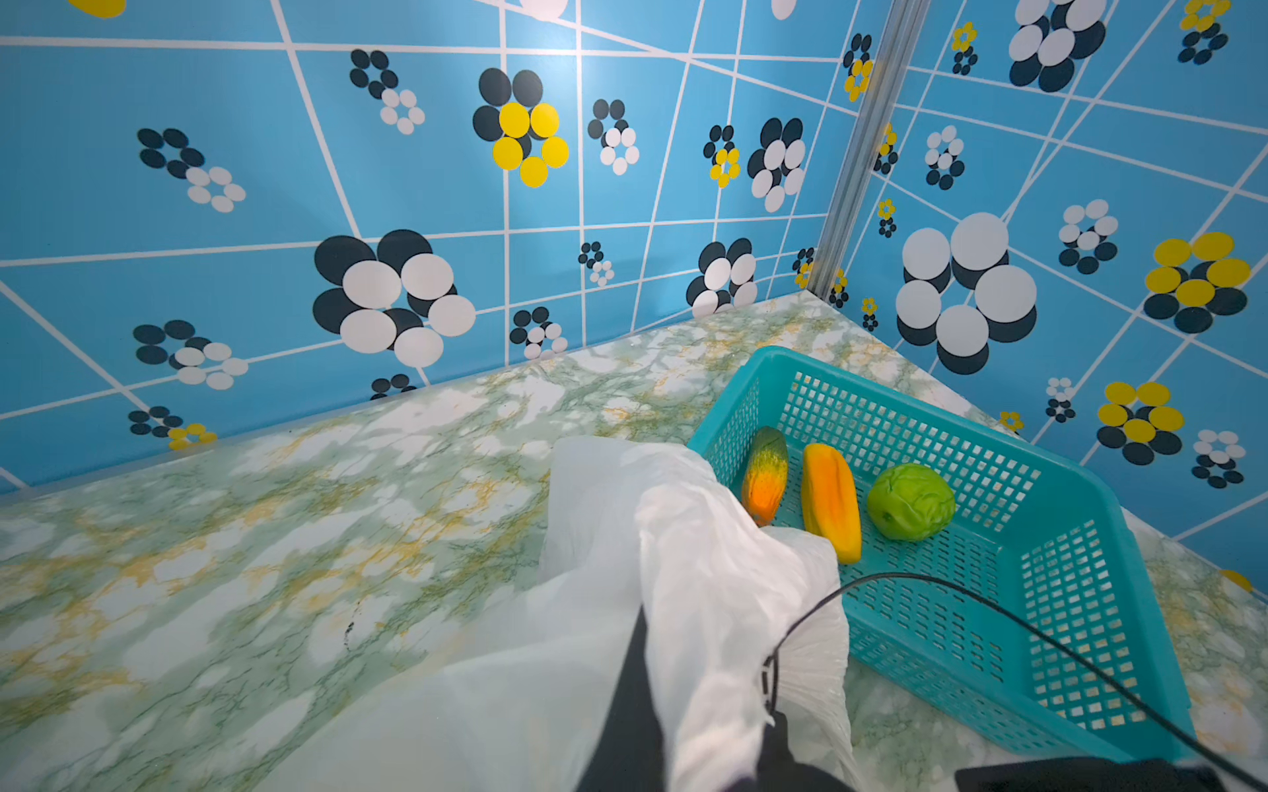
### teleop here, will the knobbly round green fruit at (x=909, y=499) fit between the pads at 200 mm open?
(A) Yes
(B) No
A

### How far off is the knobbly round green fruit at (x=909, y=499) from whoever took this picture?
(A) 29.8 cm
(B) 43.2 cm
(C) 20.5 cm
B

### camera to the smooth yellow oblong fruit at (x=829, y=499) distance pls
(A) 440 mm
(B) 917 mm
A

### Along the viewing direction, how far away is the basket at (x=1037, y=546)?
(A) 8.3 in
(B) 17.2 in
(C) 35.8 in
B

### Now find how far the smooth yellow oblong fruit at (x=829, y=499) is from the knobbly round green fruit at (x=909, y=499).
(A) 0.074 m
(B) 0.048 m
A

